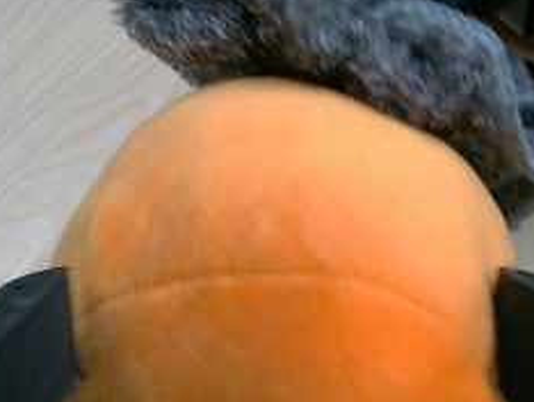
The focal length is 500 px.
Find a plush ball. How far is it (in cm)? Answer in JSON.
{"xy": [284, 252], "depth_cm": 7.8}
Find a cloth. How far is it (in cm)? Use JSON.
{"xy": [368, 39], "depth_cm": 11.3}
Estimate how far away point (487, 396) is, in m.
0.078
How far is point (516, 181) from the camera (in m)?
0.132
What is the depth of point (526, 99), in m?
0.134
